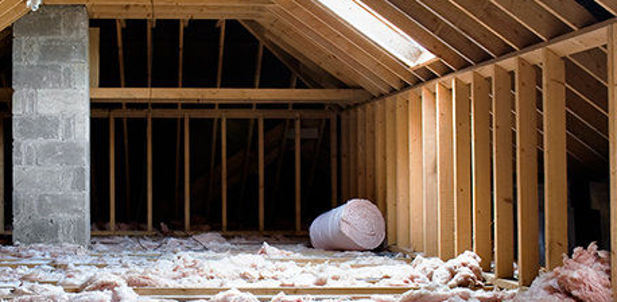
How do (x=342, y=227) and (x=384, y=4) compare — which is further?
(x=342, y=227)

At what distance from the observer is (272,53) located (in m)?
12.3

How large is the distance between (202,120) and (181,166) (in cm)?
72

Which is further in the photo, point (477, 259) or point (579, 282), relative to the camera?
point (477, 259)

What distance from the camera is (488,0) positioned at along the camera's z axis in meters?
5.96

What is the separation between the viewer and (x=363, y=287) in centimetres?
620

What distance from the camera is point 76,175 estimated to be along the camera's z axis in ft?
30.7

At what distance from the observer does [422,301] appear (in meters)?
5.69

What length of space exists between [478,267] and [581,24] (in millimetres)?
2124

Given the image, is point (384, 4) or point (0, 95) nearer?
point (384, 4)

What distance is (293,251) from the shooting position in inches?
372

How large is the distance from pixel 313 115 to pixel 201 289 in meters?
6.48

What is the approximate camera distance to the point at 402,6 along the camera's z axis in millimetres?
6815

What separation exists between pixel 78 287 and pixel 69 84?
3855 millimetres

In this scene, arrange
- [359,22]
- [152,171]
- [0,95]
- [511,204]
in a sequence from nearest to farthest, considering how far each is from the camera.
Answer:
[511,204]
[359,22]
[0,95]
[152,171]

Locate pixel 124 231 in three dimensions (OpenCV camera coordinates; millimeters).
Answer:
(-2368, 1035, 11789)

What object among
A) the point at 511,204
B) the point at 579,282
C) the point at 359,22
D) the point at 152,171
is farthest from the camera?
the point at 152,171

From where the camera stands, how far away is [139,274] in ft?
20.9

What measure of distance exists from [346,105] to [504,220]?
5464mm

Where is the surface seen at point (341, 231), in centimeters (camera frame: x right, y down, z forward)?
(32, 81, 944)

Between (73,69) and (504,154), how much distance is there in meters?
4.73

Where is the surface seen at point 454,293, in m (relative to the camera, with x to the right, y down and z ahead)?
(0.86, 0.84, 5.66)

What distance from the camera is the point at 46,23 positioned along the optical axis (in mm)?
9362
